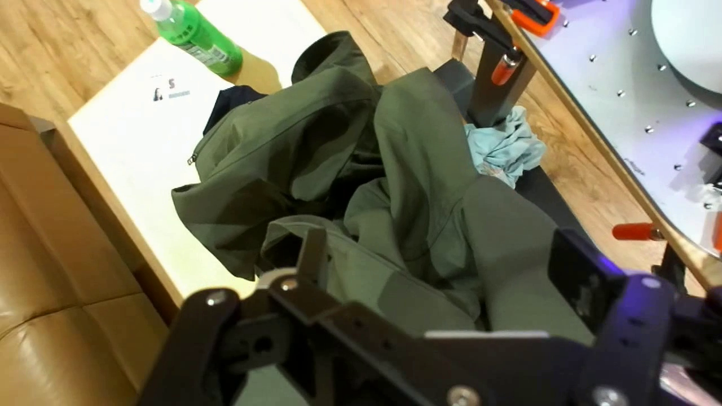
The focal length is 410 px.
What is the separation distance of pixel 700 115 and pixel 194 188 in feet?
1.596

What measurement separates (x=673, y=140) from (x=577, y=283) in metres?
0.315

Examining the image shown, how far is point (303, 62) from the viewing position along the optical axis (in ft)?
2.154

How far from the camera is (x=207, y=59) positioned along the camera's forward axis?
0.670 m

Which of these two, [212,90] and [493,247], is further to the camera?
[212,90]

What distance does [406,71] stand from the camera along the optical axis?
46.22 inches

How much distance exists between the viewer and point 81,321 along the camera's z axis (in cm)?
90.9

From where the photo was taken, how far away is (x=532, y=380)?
0.273ft

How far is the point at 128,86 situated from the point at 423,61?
2.445 feet

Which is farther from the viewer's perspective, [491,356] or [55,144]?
[55,144]

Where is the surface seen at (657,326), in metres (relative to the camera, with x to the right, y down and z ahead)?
(0.064, 0.027, 0.090)

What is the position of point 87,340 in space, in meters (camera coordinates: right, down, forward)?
(-0.593, 0.295, 0.890)

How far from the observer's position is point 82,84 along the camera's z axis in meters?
1.352

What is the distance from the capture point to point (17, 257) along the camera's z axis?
88.6 cm

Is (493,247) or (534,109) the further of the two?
(534,109)

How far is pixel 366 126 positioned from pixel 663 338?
0.354 m

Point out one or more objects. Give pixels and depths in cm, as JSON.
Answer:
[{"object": "green bottle", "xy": [208, 45], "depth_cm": 64.4}, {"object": "garment", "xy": [417, 152], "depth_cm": 33.3}]

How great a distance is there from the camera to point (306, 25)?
73.8 cm
